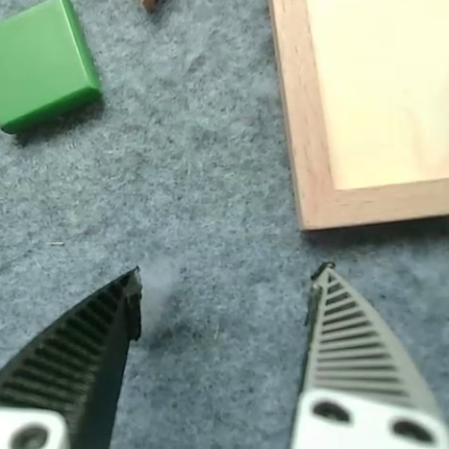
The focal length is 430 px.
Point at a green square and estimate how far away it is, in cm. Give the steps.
Location: (35, 63)
Edge pixels: (16, 14), (55, 116)
Apparent size = √((55 − 16)² + (116 − 14)²) = 109 px
Real size ≈ 3.6 cm
Depth = focal length × real size ÷ apparent size = 430 × 3.6 ÷ 109 = 14.2 cm
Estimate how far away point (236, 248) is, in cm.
13.3
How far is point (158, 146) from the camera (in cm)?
14.0
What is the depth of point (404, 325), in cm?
12.3
